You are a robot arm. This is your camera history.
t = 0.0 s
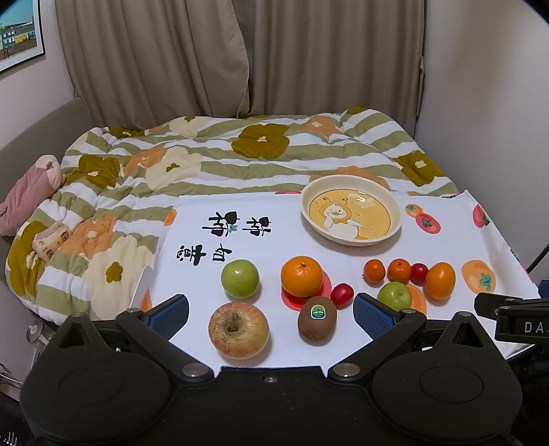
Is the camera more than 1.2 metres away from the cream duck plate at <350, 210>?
No.
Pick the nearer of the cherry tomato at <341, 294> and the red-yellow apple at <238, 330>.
The red-yellow apple.
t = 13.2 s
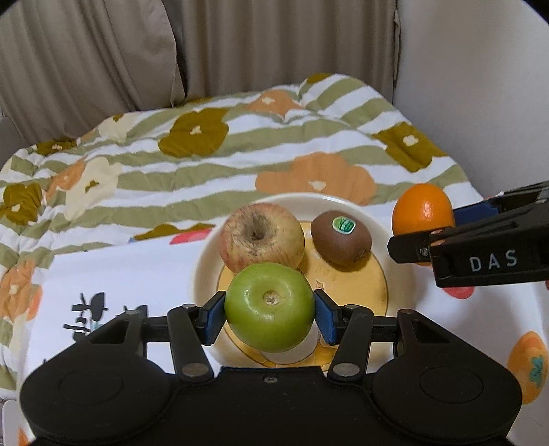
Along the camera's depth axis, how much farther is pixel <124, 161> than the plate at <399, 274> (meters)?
Roughly 0.511 metres.
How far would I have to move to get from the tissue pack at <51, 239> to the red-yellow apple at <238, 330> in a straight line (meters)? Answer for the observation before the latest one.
Roughly 0.801 metres.
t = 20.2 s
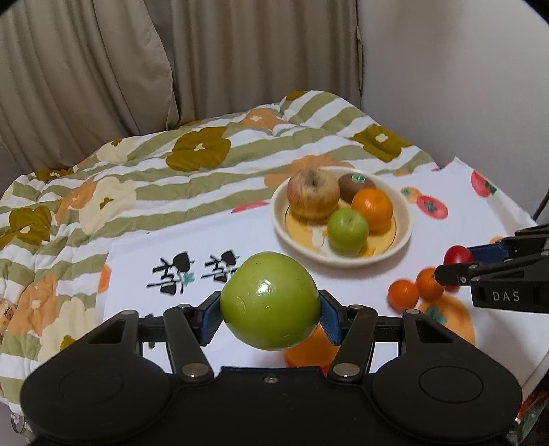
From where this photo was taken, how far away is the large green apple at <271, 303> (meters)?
Roughly 0.115 metres.
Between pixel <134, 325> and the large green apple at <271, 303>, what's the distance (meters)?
Roughly 0.061 metres.
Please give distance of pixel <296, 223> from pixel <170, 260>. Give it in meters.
Roughly 0.184 metres.
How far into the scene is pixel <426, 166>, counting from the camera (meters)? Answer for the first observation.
Roughly 0.867 metres.
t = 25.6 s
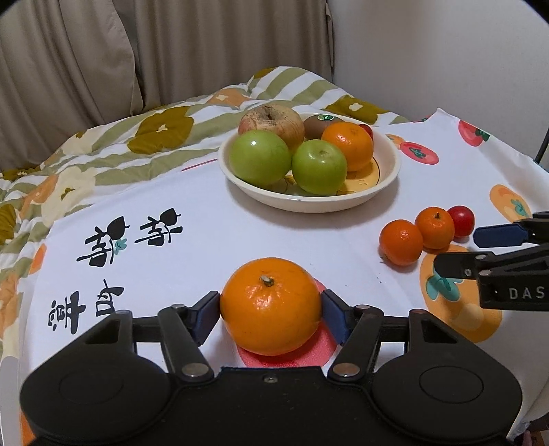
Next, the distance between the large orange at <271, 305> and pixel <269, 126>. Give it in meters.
Roughly 0.184 metres.
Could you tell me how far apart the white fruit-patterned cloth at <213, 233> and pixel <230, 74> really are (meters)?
Roughly 1.215 metres.
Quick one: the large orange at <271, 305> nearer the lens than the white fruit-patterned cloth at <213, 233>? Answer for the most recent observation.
Yes.
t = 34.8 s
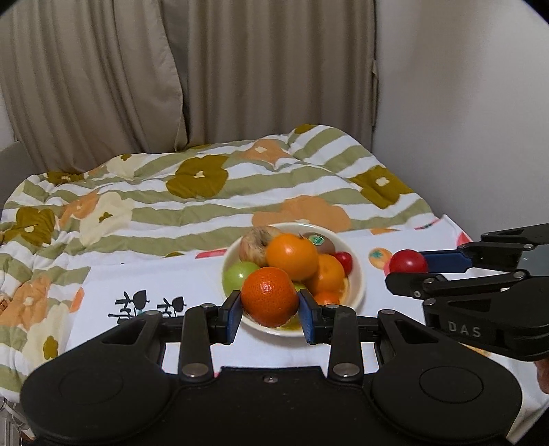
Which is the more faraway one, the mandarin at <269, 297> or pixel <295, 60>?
Pixel <295, 60>.
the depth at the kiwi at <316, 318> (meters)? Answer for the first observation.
Roughly 0.298 metres.
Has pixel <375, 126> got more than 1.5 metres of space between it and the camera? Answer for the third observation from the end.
No.
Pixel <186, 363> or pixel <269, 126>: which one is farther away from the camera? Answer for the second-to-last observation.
Pixel <269, 126>.
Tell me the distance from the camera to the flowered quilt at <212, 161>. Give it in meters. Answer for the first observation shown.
Roughly 0.955 metres.
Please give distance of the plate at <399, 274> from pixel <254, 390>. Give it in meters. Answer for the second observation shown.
Roughly 0.196 metres.
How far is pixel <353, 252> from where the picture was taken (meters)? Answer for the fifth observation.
Roughly 0.353 metres.
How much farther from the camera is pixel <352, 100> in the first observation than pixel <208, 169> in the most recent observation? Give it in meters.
0.363 metres.
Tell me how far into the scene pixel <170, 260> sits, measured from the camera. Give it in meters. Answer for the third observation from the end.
Roughly 0.336 metres.
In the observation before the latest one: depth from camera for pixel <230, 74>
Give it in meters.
Roughly 1.101 metres.
